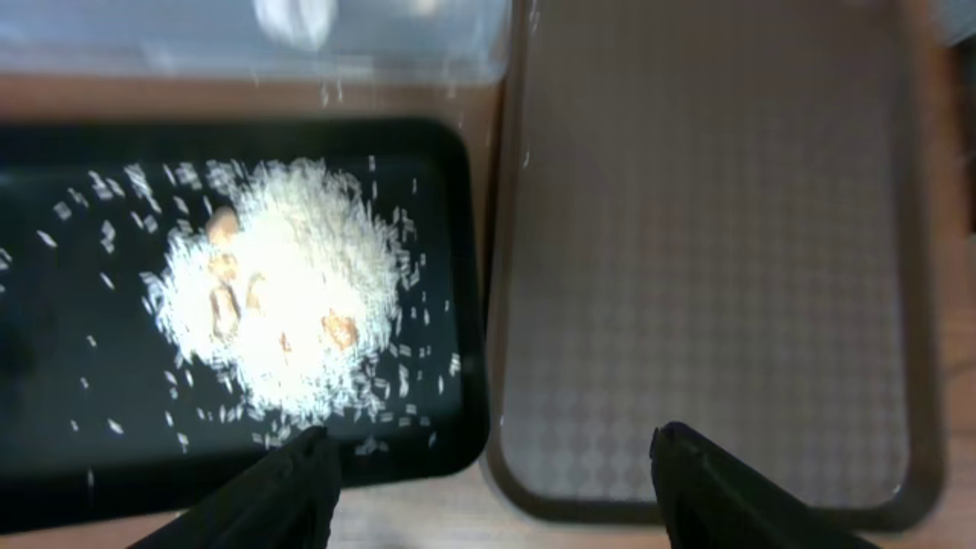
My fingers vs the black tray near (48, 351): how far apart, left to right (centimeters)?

22.9 centimeters to the left

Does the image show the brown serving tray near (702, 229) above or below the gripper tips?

above

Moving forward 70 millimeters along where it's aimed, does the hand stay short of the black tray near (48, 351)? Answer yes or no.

yes

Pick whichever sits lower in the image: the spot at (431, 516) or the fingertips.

the spot at (431, 516)

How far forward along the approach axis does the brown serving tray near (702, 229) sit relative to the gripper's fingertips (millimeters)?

234 millimeters

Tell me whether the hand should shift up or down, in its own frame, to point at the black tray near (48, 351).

down

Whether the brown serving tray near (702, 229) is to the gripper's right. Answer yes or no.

yes

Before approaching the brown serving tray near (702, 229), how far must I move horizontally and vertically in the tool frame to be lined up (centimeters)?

13.8 centimeters to the right, 4.3 centimeters down

